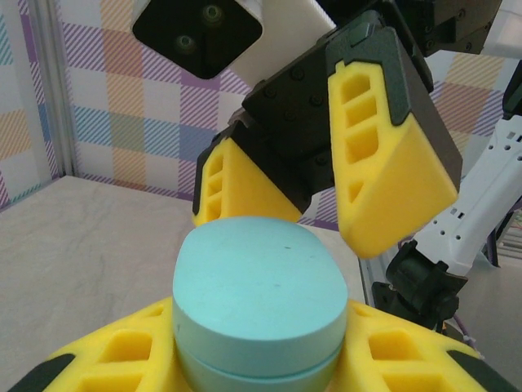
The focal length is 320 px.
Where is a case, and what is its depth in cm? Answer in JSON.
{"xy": [259, 294], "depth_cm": 6.2}
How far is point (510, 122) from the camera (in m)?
0.366
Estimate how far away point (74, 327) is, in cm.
42.4
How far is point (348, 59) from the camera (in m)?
0.110
